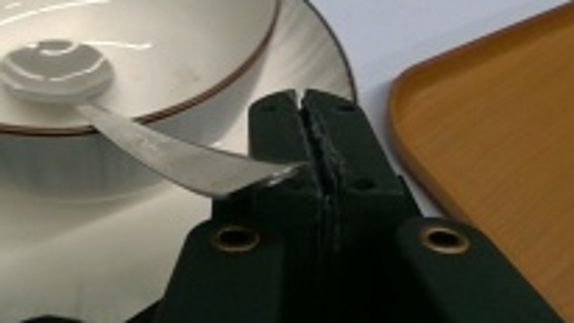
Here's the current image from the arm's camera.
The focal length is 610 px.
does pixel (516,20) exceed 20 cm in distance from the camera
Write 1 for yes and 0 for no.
1
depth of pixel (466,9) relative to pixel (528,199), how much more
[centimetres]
7.6
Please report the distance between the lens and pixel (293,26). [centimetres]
23.9
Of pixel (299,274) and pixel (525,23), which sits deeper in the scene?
pixel (525,23)
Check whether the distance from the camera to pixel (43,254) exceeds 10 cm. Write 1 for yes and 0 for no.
1
